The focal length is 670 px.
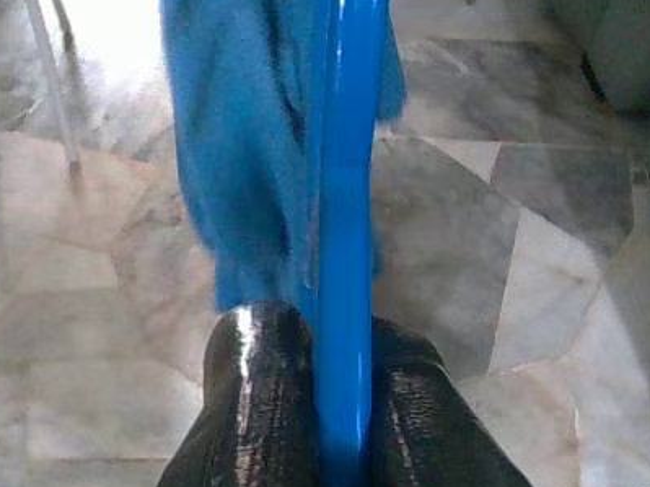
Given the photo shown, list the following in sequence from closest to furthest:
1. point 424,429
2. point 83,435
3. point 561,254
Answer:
1. point 424,429
2. point 83,435
3. point 561,254

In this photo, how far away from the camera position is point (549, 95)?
4.154 feet

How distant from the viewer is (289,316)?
0.083 meters

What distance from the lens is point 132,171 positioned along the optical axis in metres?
1.122

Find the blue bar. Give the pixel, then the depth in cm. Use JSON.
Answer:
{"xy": [344, 153], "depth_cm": 7.5}

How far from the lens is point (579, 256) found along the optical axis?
3.401 feet

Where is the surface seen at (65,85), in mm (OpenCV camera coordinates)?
(-492, -301, 1258)

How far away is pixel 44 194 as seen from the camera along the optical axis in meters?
1.084

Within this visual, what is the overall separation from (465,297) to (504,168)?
0.277m

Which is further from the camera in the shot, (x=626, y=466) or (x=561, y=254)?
(x=561, y=254)

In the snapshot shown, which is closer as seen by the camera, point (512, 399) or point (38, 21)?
point (512, 399)

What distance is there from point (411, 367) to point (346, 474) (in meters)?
0.014

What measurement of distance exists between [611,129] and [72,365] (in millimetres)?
976

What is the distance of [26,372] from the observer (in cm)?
88.3

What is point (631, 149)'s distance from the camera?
1.184 metres

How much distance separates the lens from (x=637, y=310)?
97.9 centimetres

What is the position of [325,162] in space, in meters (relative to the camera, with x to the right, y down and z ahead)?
(0.000, -0.009, 0.075)

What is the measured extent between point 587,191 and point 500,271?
0.229m
